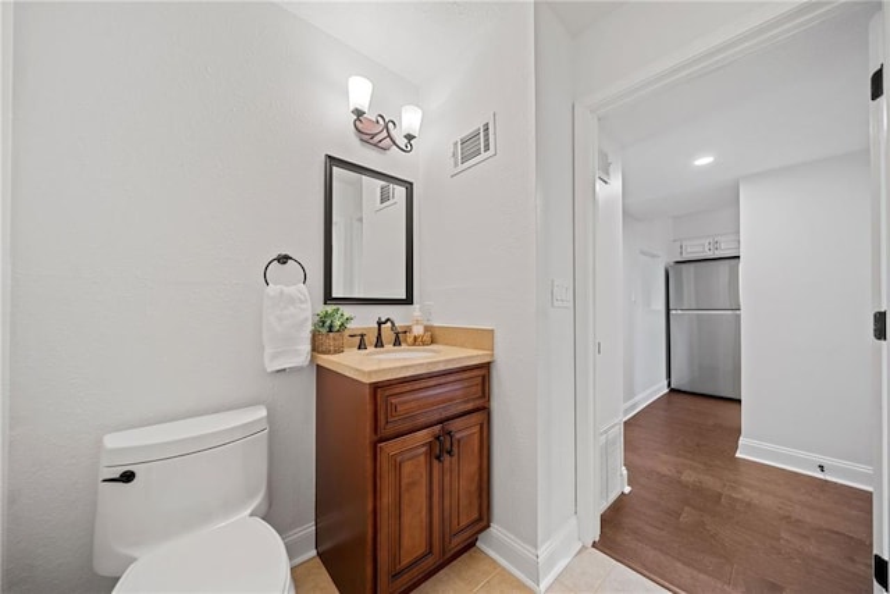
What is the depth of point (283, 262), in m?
1.445
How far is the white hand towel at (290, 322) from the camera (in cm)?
137.9
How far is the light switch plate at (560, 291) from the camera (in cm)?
149.1
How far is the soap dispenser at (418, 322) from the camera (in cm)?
179.6
